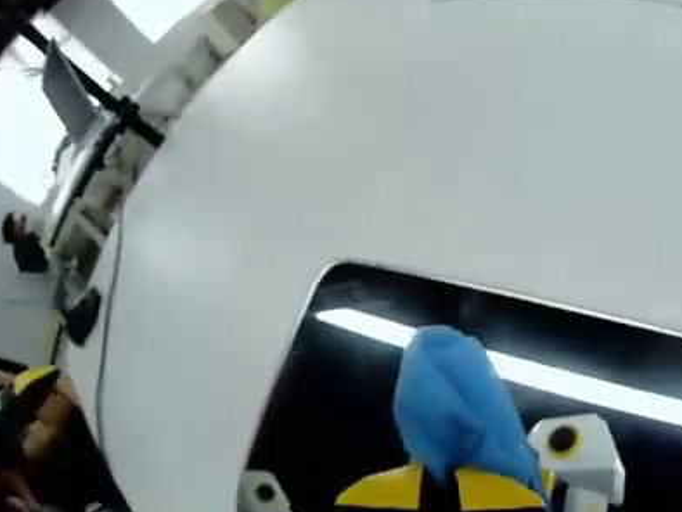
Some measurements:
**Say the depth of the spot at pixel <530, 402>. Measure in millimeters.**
113 mm

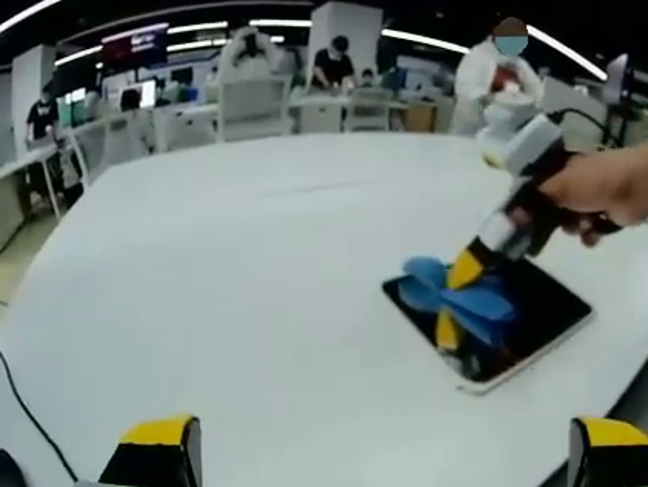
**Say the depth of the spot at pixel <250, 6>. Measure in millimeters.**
4579 mm

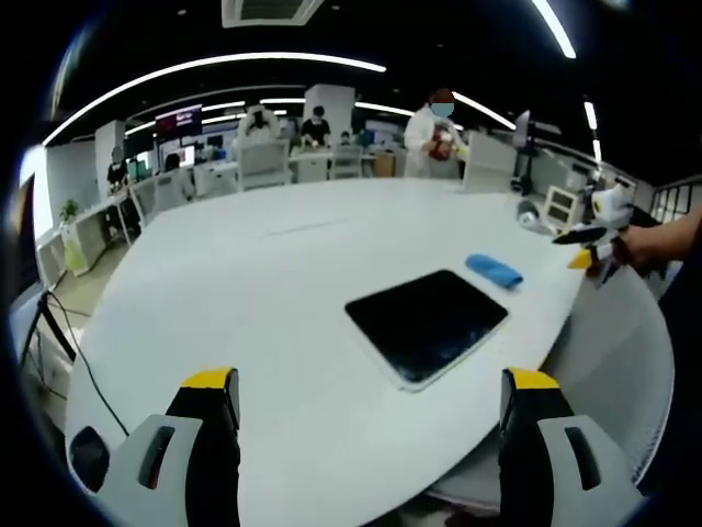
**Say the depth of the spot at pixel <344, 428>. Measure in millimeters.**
186 mm

